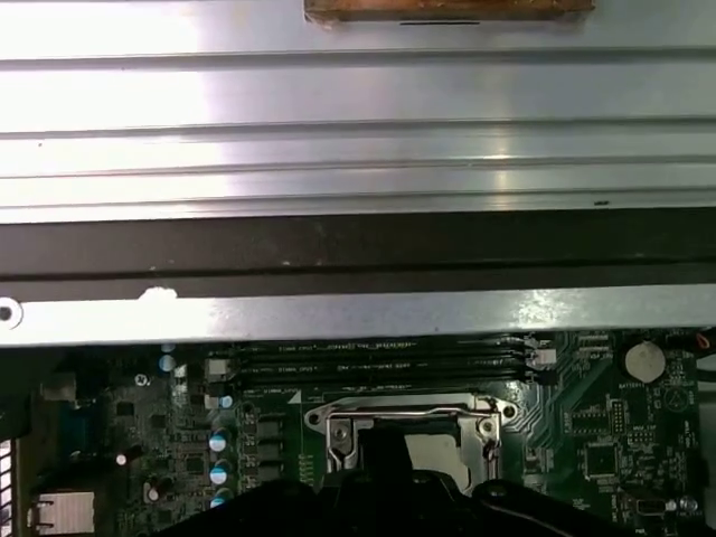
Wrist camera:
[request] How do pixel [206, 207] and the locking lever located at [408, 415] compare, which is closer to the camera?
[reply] The locking lever located at [408, 415].
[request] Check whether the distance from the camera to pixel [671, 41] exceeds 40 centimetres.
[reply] No.
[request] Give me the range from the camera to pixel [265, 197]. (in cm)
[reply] 24.4 centimetres.
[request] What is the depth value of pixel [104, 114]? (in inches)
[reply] 9.3 inches.
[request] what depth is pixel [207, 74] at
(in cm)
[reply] 23.8 centimetres.
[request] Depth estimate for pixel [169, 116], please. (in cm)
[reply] 23.8 centimetres.
